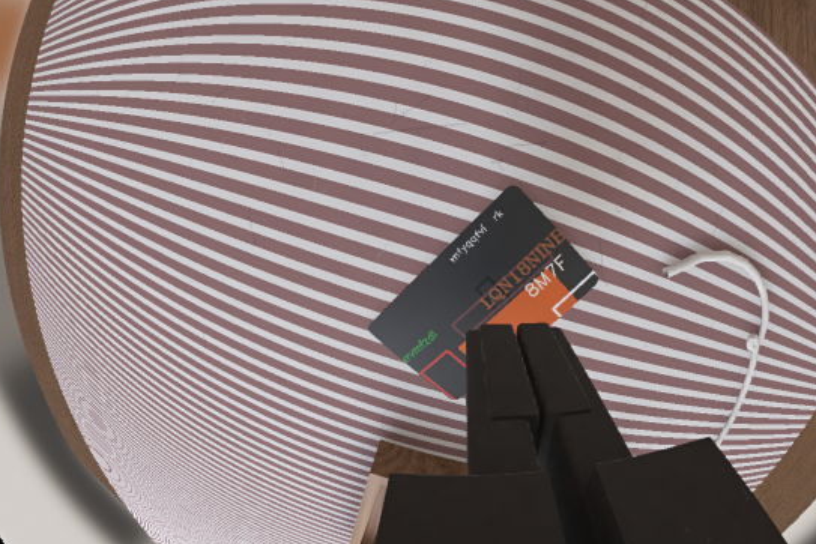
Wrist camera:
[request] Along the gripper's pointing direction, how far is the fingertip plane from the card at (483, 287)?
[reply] 1.4 in
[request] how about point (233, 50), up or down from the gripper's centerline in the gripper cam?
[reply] Up
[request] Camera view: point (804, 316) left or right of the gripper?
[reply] Right
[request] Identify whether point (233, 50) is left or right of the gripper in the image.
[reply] Left
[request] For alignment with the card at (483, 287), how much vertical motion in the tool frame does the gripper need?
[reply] 0.4 in up
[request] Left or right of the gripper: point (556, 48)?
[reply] Right
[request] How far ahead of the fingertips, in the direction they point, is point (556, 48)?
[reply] 1.4 in
